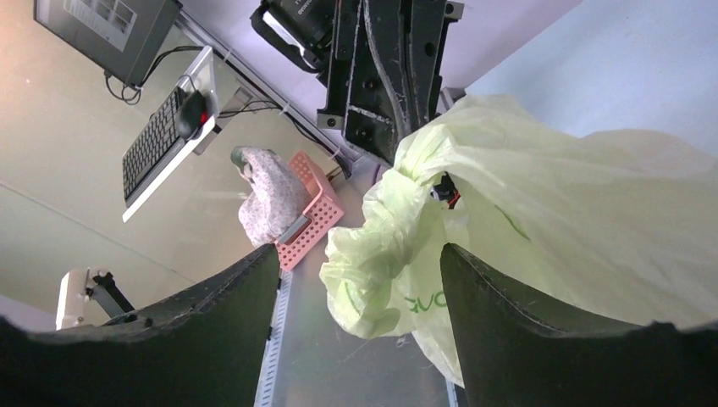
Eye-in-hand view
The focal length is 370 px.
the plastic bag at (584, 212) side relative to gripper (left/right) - Right
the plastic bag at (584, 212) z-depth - 13 cm
